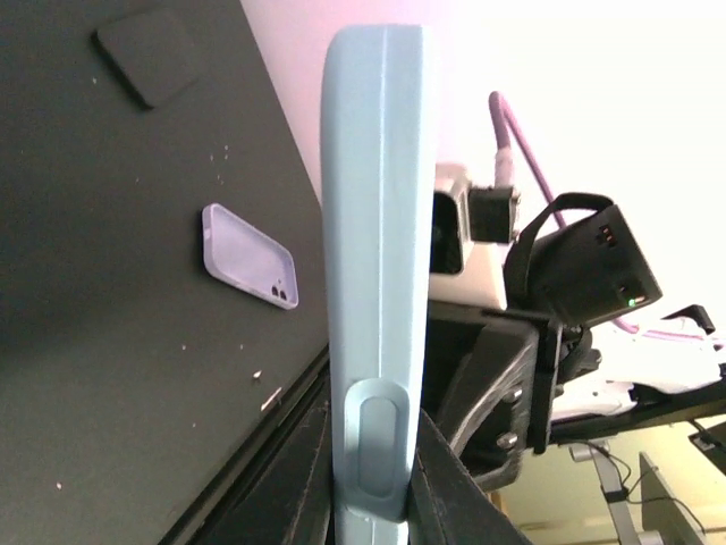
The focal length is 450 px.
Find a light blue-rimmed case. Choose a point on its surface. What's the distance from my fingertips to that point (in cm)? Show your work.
Where the fingertips would meet: pixel (367, 430), depth ≈ 9.6 cm
Light blue-rimmed case: pixel (379, 80), depth ≈ 5.0 cm
Forward = object depth − fingertip depth = 5.0 − 9.6 = -4.6 cm
Right of the fingertips ≈ 0.1 cm
Down from the fingertips ≈ -5.5 cm
Distance = √(forward² + right² + down²) = √((-4.6)² + 0.1² + (-5.5)²) = 7.2 cm
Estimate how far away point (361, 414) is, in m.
0.066
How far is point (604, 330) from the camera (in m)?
0.347
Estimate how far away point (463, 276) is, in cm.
19.5
